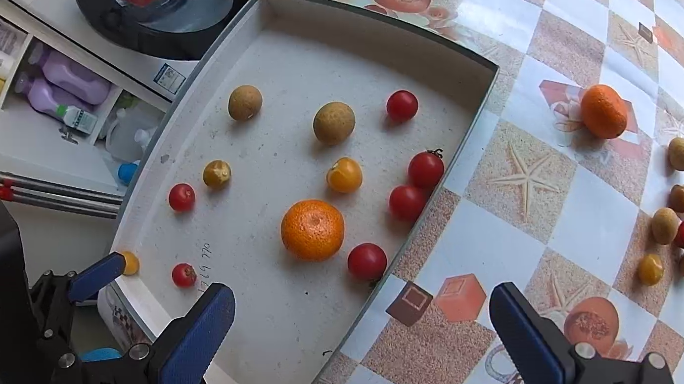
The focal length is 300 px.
<question>Taking the small yellow fruit seen at column 130, row 260 as reference, does the white shallow tray seen at column 309, row 52 lie to the right or left of it in the picture?</question>
<answer>right</answer>
<question>In the picture, is the orange seen at column 312, row 227 further left or further right than the small yellow fruit seen at column 130, row 260?</question>
<answer>right</answer>
<question>So the gripper opens to 2 inches. Is the orange seen at column 312, row 227 too wide for it?</question>
<answer>no</answer>
